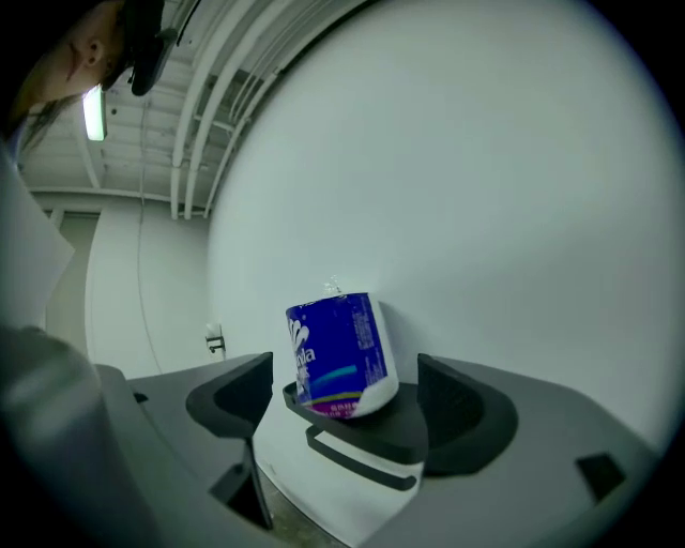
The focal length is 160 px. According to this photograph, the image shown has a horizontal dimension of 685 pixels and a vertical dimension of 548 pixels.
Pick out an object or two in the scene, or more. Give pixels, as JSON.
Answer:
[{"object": "empty bar", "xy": [359, 462]}]

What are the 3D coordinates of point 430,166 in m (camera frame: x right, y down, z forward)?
(0.098, -0.122, 0.148)

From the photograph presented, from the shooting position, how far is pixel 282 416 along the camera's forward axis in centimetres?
35.2

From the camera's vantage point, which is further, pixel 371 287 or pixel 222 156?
pixel 222 156

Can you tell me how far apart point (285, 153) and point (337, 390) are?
0.53 metres

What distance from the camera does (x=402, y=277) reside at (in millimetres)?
170

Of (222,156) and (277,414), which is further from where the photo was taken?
(222,156)

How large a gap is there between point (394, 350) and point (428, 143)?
0.25 m

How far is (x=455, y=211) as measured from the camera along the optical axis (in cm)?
13.4

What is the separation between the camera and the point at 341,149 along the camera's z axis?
0.24 metres

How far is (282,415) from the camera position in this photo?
352mm

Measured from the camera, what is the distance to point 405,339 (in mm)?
164

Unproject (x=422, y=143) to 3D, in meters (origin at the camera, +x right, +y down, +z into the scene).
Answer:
(0.096, -0.159, 0.152)

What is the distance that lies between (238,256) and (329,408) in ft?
2.19

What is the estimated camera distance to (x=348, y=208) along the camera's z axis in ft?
0.73

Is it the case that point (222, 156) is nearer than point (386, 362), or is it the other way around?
point (386, 362)

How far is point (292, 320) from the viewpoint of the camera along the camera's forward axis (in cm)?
13.9

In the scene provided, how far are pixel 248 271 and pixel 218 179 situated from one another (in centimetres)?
143.8
